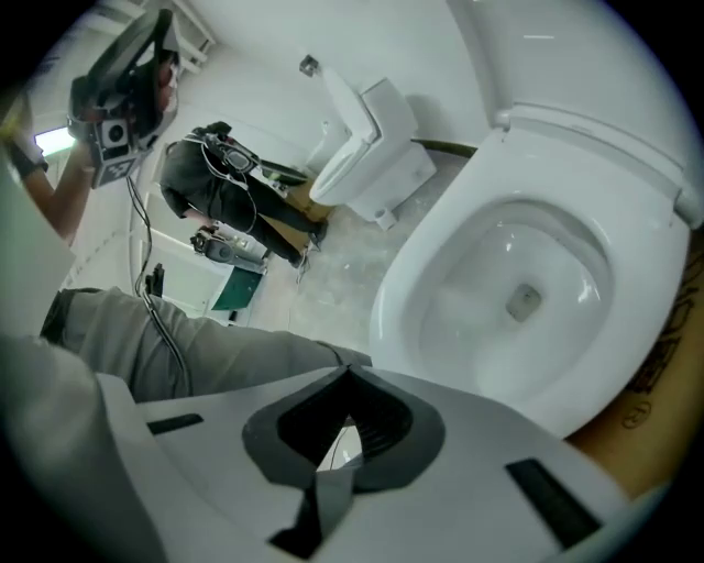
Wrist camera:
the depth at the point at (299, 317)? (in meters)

1.299

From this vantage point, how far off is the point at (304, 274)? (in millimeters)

1500

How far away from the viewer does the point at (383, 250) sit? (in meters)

0.927

